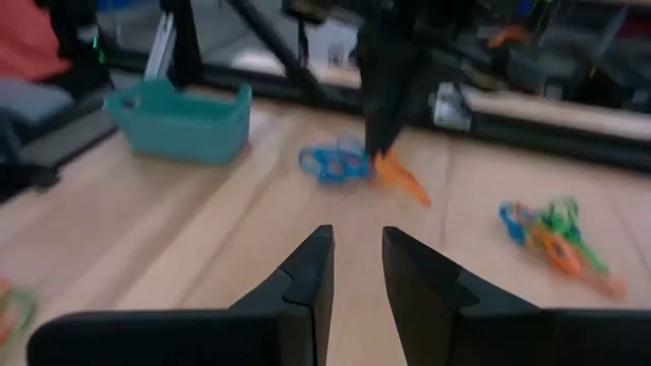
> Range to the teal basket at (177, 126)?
Roughly 349 mm.
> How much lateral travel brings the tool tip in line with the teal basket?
170 mm left.
